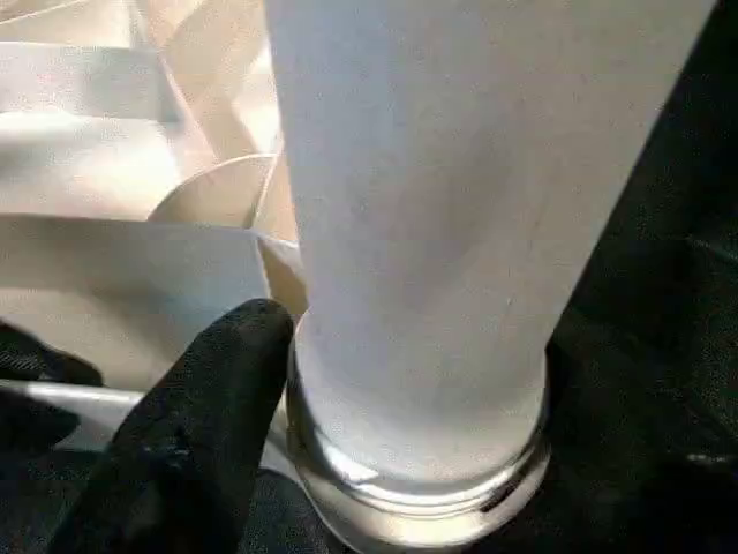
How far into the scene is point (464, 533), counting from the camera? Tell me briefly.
I'd estimate 8.5 cm.
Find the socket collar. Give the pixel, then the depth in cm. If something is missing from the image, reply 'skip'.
(418, 525), 8.5 cm
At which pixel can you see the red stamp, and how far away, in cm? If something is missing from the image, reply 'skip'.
skip
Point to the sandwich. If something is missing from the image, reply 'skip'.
skip
